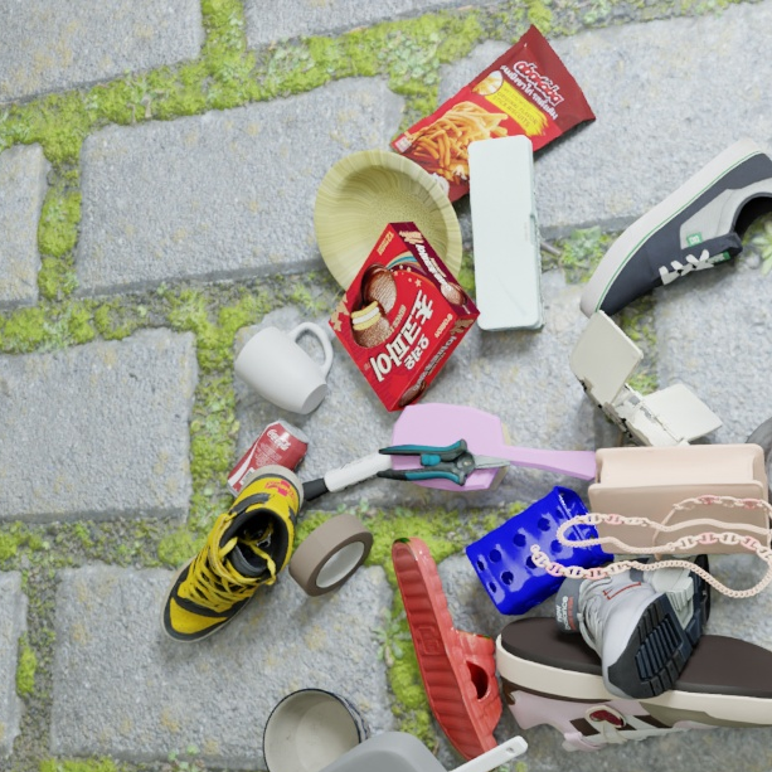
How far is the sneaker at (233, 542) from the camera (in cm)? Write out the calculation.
Opposite edges: (295, 474), (177, 639)
Physical size parallel to the image plane: about 21.9 cm
Apparent size = sqrt((295 - 177)^2 + (639 - 474)^2) = 203 px
Focal length: about 1160 px
Depth = focal length * physical size / apparent size = 1160 * 21.9 / 203 = 125.1 cm
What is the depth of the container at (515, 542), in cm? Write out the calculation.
Opposite edges: (478, 579), (588, 512)
Physical size parallel to the image plane: about 12.8 cm
Apparent size = sqrt((588 - 478)^2 + (579 - 512)^2) = 129 px
Depth = focal length * physical size / apparent size = 1160 * 12.8 / 129 = 115.1 cm
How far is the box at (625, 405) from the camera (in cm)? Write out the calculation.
Opposite edges: (588, 318), (714, 430)
Physical size parallel to the image plane: about 15.9 cm
Apparent size = sqrt((714 - 588)^2 + (430 - 318)^2) = 169 px
Depth = focal length * physical size / apparent size = 1160 * 15.9 / 169 = 109.1 cm
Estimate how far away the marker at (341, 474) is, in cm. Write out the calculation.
Opposite edges: (303, 495), (391, 457)
Physical size parallel to the image plane: about 10.5 cm
Apparent size = sqrt((391 - 303)^2 + (495 - 457)^2) = 96 px
Depth = focal length * physical size / apparent size = 1160 * 10.5 / 96 = 126.9 cm
